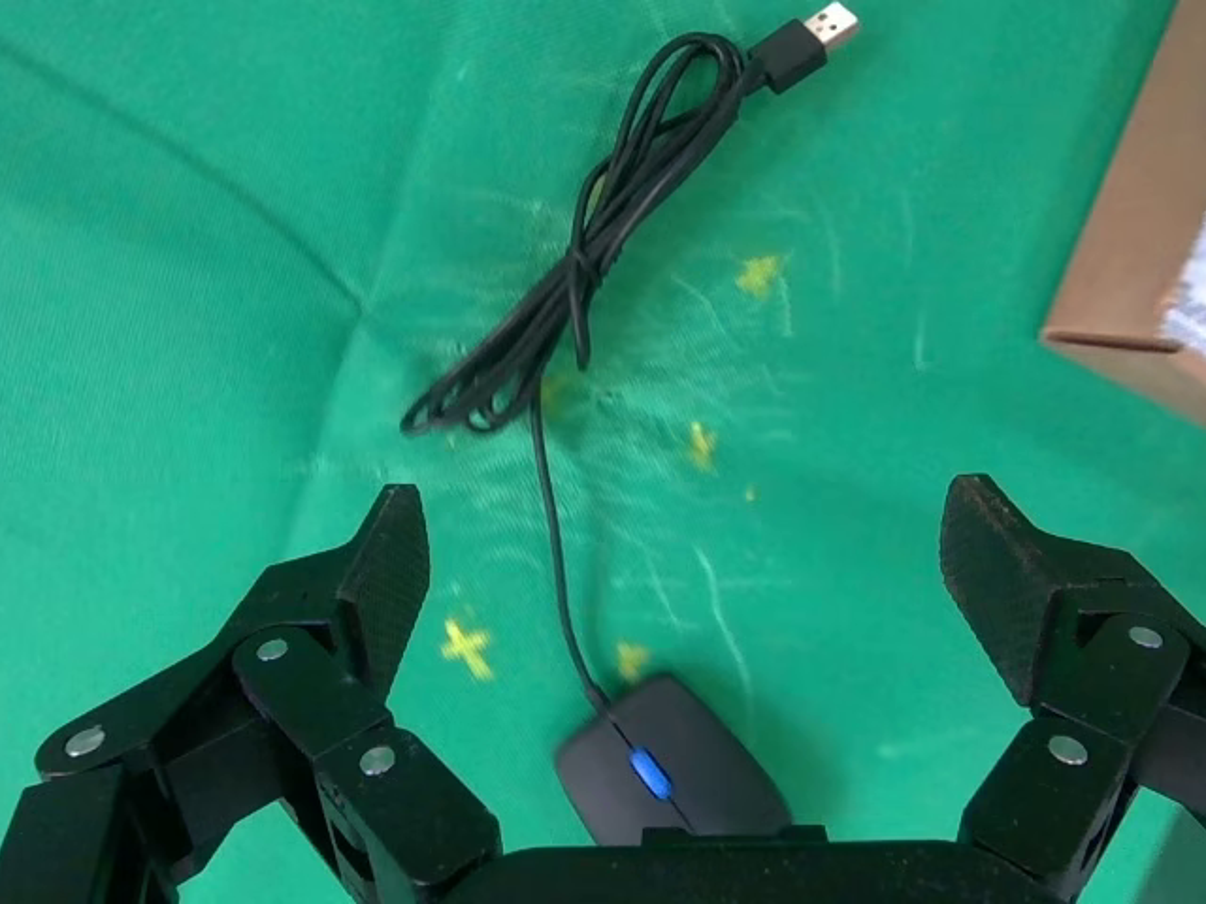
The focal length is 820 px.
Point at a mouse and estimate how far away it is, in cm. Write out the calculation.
Location: (656, 767)
Edge pixels: (591, 836), (737, 738)
Size in the image = sqrt((737 - 591)**2 + (836 - 738)**2) = 176 px
True size ~ 6.2 cm
Distance = focal length * true size / size in the image = 820 * 6.2 / 176 = 28.9 cm
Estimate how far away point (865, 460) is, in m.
0.302
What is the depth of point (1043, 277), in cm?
31.1
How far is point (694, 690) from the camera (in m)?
0.299
